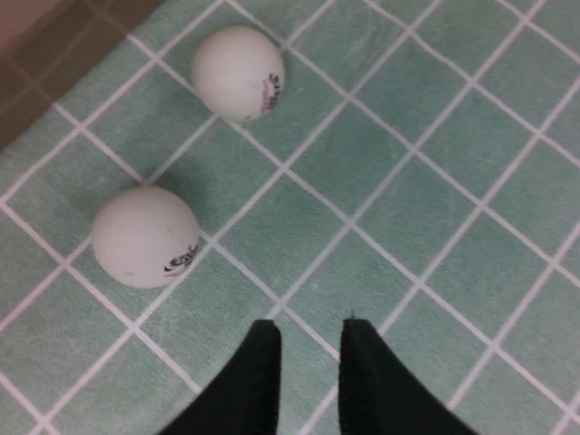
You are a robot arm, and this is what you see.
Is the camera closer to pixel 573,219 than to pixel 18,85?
No

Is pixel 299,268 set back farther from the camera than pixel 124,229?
Yes

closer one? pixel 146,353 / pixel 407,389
Pixel 407,389

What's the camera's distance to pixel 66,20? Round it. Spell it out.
Twenty centimetres

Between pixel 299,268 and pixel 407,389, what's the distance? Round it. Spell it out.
Fifteen centimetres

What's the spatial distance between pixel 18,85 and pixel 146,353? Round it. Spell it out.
Eleven centimetres

